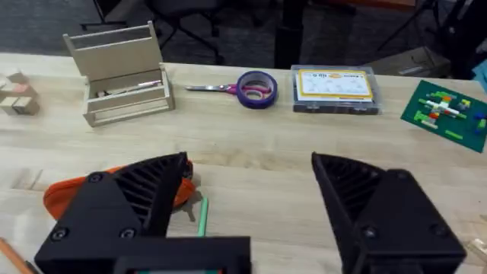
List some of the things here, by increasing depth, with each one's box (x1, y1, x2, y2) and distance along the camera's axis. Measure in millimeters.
1. orange pouch: [43, 166, 196, 220], 426 mm
2. green pen: [198, 197, 208, 237], 463 mm
3. green lego baseplate: [401, 81, 487, 153], 604 mm
4. clear plastic case: [291, 65, 382, 115], 606 mm
5. wooden block: [13, 97, 40, 115], 629 mm
6. wooden block: [0, 97, 19, 116], 633 mm
7. wooden box: [63, 21, 175, 126], 660 mm
8. wooden block: [0, 83, 37, 97], 666 mm
9. purple tape roll: [236, 71, 278, 109], 675 mm
10. pink scissors: [185, 84, 271, 97], 679 mm
11. wooden block: [5, 68, 28, 84], 708 mm
12. cardboard box: [364, 47, 450, 78], 1970 mm

